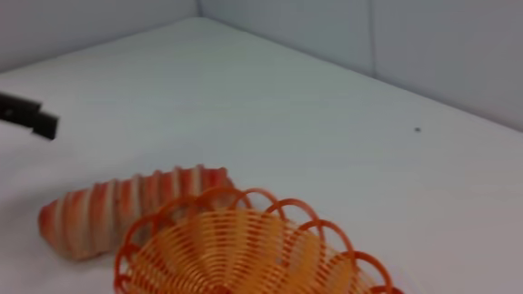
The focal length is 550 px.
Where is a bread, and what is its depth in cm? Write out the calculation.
Pixel: (124, 207)
Opposite edges: (42, 237), (227, 176)
Apparent size = √((227 - 42)² + (237 - 176)²) = 195 px
Real size ≈ 14.0 cm
Distance from the camera = focal length × real size / apparent size = 550 × 14.0 / 195 = 39.5 cm
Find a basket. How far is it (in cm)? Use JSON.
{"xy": [241, 258], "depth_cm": 36.0}
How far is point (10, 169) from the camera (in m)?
0.545
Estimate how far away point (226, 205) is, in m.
0.392
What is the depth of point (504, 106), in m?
0.493
